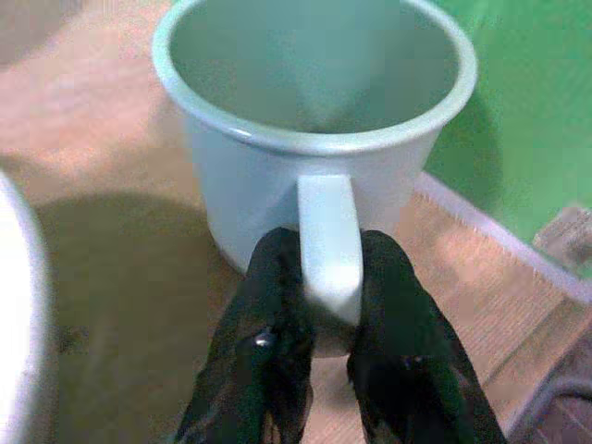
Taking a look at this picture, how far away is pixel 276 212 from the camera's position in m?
0.097

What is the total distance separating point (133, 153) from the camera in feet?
0.621

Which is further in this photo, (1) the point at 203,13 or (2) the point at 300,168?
(1) the point at 203,13

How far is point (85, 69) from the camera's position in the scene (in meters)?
0.227

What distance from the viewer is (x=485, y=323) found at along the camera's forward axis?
14.5 centimetres

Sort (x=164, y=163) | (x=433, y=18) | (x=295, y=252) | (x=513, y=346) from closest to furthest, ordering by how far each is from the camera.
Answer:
1. (x=295, y=252)
2. (x=433, y=18)
3. (x=513, y=346)
4. (x=164, y=163)

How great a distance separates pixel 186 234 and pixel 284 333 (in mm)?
110

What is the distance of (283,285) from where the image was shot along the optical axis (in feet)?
0.220

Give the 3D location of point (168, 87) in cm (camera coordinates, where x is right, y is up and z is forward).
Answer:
(-3.0, 3.1, 8.8)

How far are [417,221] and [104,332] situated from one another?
13.5cm

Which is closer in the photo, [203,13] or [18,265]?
[18,265]

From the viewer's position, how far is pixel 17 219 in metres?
0.090

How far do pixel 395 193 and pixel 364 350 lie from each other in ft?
0.165

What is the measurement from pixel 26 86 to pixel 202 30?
16.7 centimetres

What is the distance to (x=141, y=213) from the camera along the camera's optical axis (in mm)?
168

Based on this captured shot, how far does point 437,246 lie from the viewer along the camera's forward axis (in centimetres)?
16.3

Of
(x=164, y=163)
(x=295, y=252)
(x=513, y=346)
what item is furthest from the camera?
(x=164, y=163)

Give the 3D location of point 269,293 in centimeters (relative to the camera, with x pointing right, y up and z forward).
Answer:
(-0.5, -1.3, 6.5)

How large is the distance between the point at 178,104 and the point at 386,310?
64mm

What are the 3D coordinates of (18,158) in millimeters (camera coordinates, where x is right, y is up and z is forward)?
(-137, 30, 185)

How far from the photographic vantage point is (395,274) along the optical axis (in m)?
0.069

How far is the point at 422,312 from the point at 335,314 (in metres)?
0.016

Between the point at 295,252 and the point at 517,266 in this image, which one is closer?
the point at 295,252
